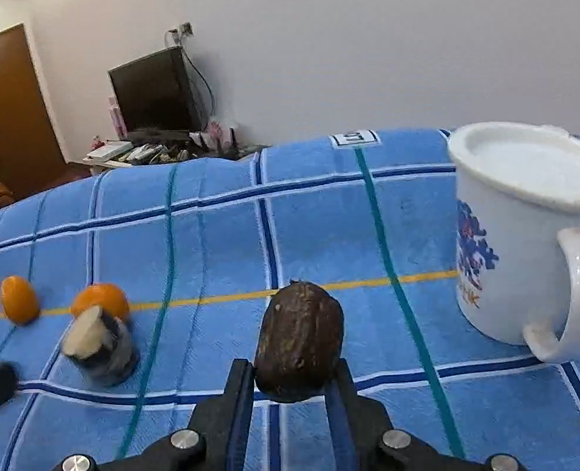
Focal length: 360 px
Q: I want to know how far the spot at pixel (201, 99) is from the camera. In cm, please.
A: 171.3 cm.
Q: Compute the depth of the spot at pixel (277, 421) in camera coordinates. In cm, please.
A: 15.2 cm.
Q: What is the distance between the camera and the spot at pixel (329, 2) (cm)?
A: 107.4 cm.
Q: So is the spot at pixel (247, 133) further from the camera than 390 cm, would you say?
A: No.
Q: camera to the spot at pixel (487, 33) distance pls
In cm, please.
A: 81.4 cm.
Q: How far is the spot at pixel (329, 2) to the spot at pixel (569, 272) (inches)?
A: 50.2 in.
